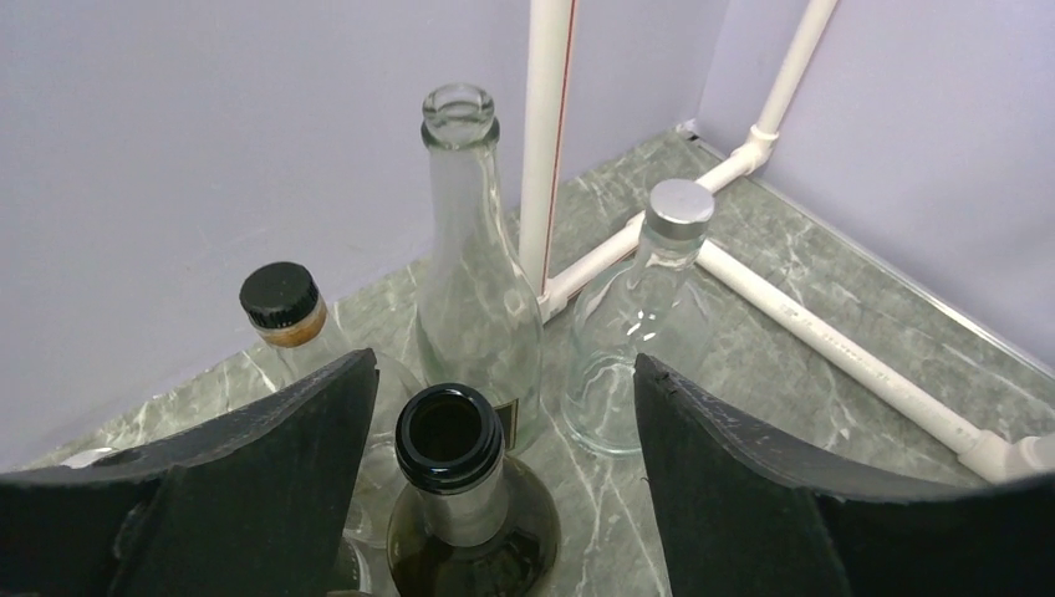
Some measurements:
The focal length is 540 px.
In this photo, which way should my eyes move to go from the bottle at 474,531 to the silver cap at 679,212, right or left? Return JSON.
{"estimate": "right"}
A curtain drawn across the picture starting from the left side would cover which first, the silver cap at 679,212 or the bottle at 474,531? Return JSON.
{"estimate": "the bottle"}
